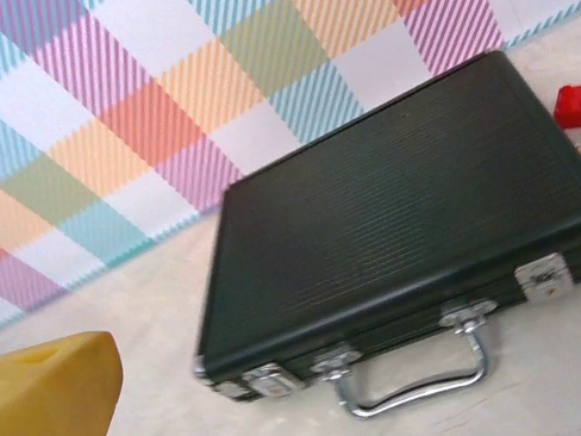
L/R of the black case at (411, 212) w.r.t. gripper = right
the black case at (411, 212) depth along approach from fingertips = 21 centimetres
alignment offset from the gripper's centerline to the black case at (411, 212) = right 4 centimetres, then down 9 centimetres
